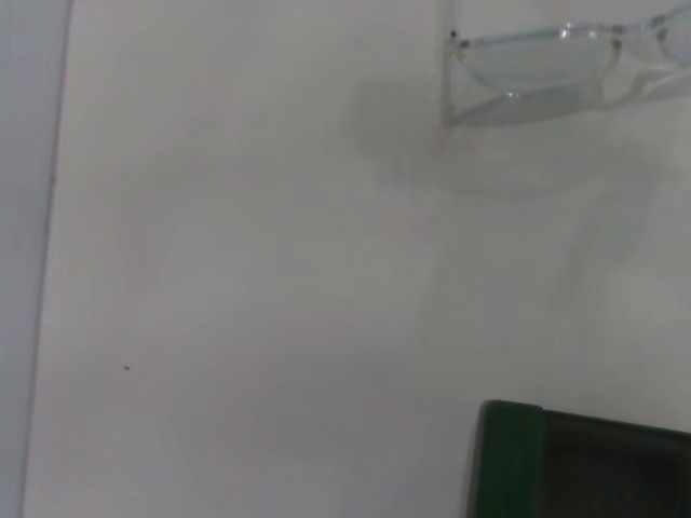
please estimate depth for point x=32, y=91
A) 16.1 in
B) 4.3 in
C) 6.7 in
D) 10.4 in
A
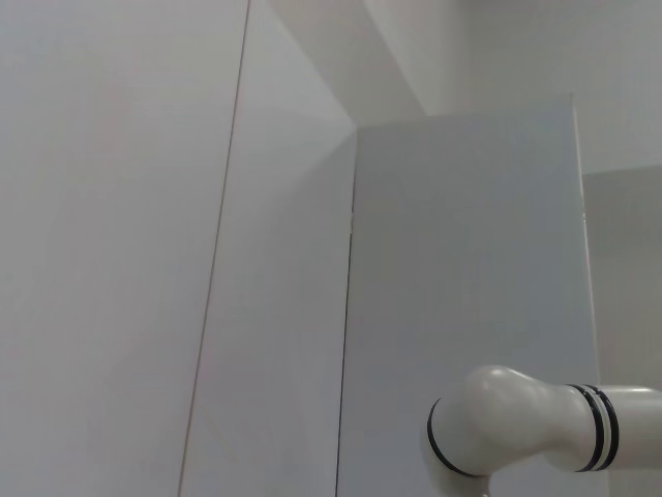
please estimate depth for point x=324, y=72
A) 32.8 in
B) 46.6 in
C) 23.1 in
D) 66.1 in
B
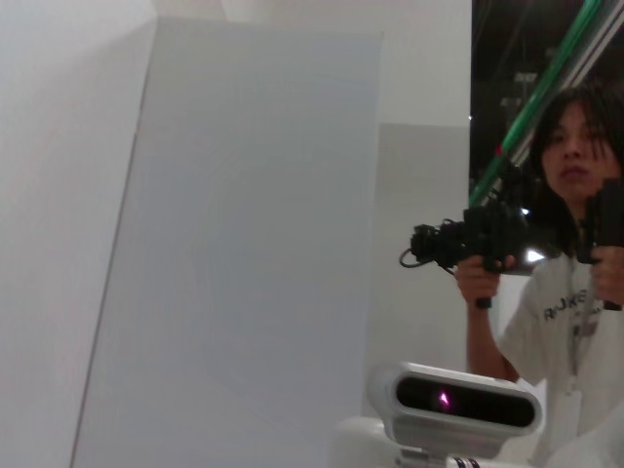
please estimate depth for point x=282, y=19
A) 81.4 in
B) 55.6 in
A
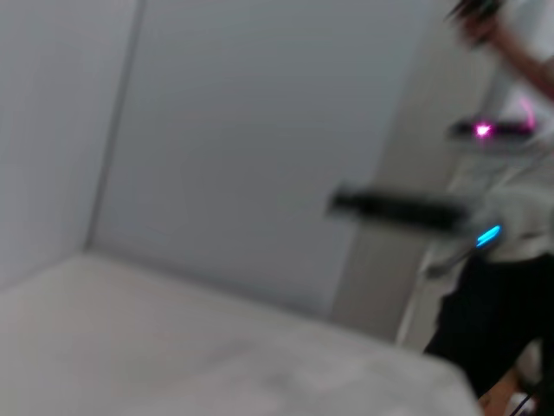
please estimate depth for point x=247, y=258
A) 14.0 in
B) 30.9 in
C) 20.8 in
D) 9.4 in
B
